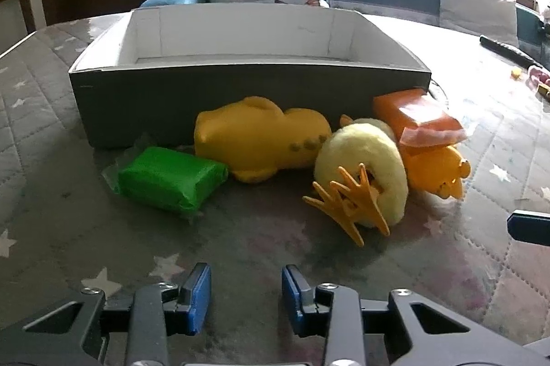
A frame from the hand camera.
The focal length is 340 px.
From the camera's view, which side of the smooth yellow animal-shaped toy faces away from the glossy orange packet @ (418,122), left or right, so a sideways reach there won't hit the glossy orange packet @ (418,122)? left
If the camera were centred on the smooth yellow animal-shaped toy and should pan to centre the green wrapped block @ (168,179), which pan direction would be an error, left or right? right
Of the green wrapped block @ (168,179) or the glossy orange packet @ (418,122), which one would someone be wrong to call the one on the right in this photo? the green wrapped block
